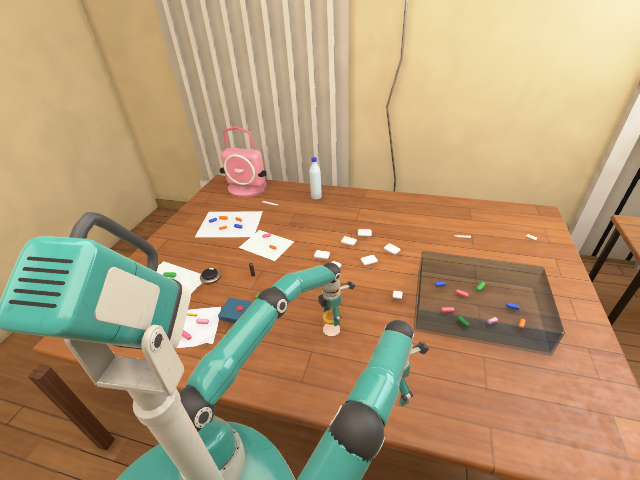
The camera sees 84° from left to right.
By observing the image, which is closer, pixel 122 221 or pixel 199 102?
pixel 199 102

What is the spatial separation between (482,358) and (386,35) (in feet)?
6.354

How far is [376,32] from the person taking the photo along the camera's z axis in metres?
2.208

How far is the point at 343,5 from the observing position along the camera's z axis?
2.109 metres

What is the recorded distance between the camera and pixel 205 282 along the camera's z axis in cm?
168.5

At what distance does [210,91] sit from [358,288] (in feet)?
6.471

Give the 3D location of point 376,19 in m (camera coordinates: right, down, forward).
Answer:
(0.345, -1.347, 2.167)

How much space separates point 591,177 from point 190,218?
263.5cm

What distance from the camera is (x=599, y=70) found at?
2.026m

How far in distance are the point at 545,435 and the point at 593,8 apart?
2124mm

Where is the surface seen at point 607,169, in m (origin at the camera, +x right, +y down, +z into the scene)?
(1.840, -0.451, 2.270)

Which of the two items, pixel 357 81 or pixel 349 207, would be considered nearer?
pixel 349 207

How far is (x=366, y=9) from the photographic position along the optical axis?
2.150m

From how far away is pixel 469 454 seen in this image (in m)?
1.060

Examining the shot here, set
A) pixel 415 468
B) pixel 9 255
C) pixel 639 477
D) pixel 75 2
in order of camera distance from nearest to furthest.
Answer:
1. pixel 639 477
2. pixel 415 468
3. pixel 9 255
4. pixel 75 2

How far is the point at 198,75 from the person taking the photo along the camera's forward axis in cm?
261.9

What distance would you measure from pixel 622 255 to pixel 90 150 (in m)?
4.144

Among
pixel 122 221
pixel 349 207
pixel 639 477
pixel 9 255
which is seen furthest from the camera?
pixel 122 221

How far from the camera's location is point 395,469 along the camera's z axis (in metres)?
1.661

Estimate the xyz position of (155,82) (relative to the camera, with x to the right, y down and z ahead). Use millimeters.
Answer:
(-1311, -1255, 2826)

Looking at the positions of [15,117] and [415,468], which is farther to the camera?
[15,117]

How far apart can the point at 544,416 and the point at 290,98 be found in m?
2.306

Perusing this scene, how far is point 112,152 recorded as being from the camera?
3.027 metres
